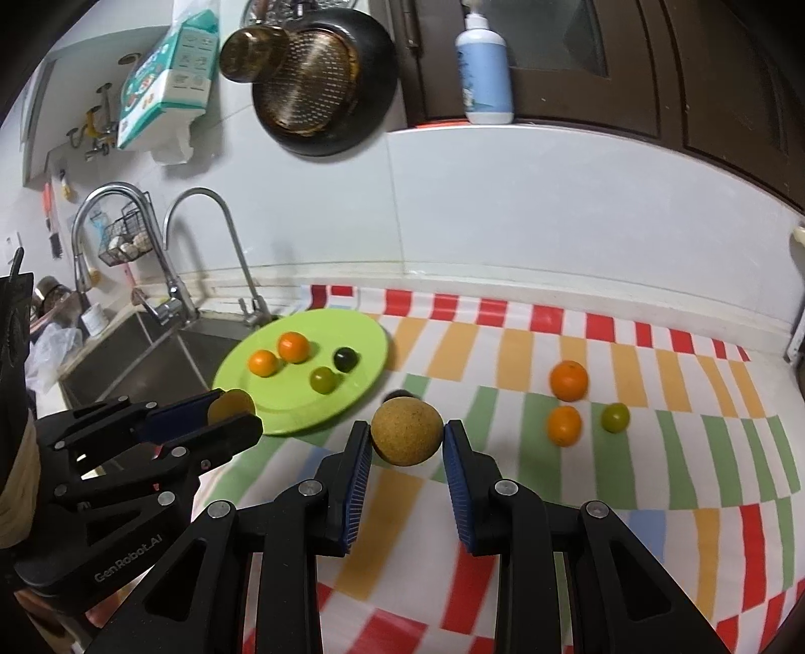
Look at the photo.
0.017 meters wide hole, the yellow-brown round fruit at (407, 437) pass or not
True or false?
False
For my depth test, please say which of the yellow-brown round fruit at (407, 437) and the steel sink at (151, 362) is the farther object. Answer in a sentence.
The more distant is the steel sink.
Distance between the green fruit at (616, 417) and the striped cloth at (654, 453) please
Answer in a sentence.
My estimate is 0.057 meters.
